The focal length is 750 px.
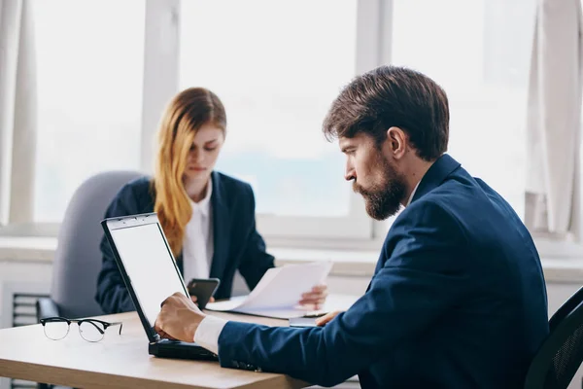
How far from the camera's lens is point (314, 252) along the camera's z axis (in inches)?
119

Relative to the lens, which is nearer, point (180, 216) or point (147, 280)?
point (147, 280)

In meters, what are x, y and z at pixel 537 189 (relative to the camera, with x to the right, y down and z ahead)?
(0.93, -0.02, 2.86)

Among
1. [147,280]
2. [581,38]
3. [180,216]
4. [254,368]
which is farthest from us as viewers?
[581,38]

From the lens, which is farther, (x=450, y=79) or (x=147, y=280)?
(x=450, y=79)

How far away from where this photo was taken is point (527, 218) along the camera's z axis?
2.89 m

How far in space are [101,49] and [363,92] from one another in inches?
84.8

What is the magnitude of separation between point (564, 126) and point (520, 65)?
347mm

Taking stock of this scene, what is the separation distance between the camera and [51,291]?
2365mm

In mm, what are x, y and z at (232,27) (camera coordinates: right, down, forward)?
(-251, -712, 3219)

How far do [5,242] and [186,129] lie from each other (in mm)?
1186

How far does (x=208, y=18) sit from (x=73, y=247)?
4.34ft

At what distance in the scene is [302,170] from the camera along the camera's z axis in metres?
3.16

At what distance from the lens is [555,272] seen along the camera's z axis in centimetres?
270

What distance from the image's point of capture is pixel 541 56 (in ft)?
9.34

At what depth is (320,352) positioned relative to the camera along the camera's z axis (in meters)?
1.22

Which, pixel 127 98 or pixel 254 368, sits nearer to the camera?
pixel 254 368

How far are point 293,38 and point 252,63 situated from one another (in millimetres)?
206

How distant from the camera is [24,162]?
10.3 feet

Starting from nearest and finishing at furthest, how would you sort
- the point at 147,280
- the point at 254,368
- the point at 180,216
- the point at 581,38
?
the point at 254,368 < the point at 147,280 < the point at 180,216 < the point at 581,38

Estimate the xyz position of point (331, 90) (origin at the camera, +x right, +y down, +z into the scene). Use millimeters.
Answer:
(168, -432, 3146)

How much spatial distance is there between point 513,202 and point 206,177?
1297mm

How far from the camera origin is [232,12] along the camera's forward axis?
3223 millimetres
